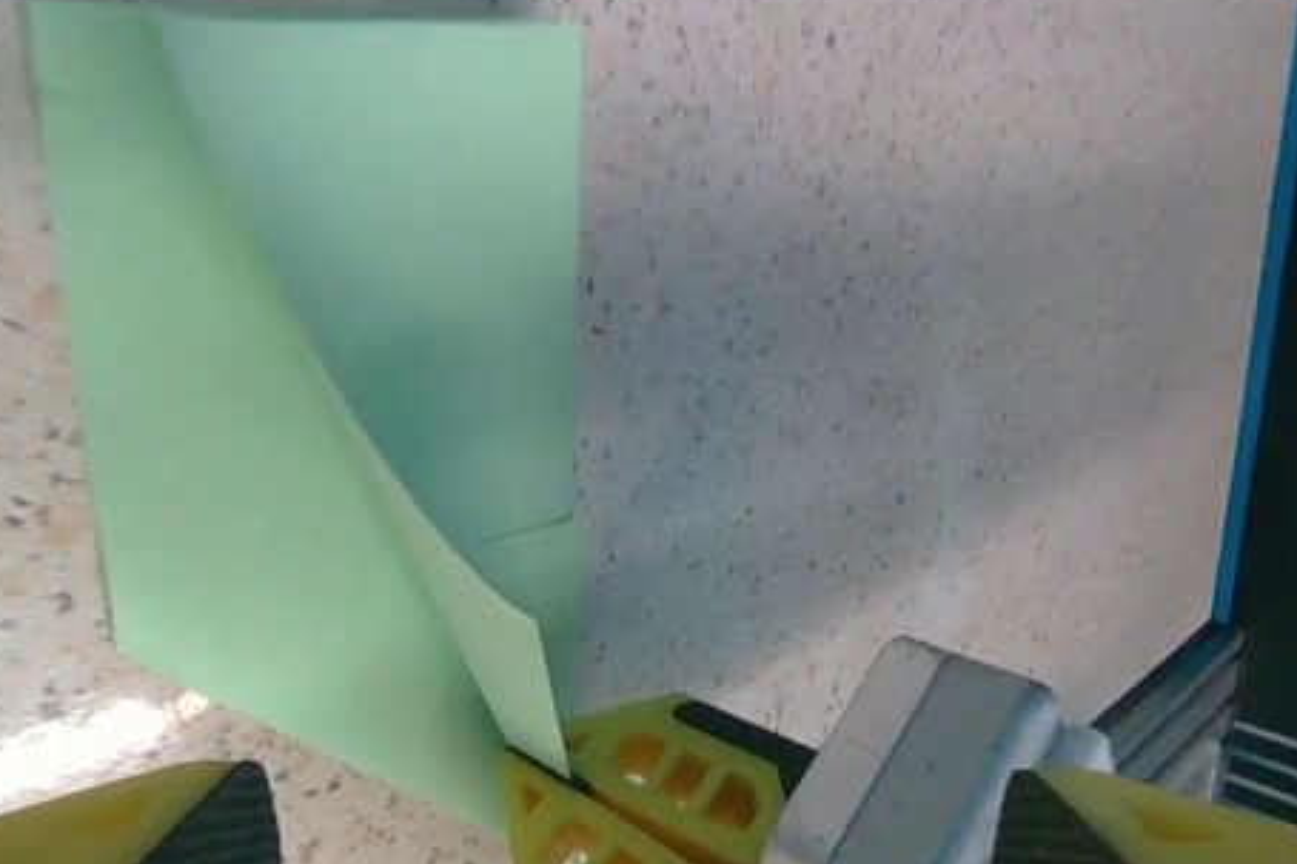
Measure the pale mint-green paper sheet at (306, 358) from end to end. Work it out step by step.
Actual span ≈ 13.1 cm
Endpoints: (303, 21), (311, 742)
Span in pixels = sqrt((311 - 303)^2 + (742 - 21)^2) = 721 px
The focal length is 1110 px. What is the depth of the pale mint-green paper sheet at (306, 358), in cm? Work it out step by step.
Depth = focal length * actual span / span in pixels = 1110 * 13.1 / 721 = 20.2 cm
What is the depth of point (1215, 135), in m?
0.49
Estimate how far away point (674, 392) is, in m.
0.27
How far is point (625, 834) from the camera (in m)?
0.21
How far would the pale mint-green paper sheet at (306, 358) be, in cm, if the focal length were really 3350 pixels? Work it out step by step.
Depth = focal length * actual span / span in pixels = 3350 * 13.1 / 721 = 60.9 cm
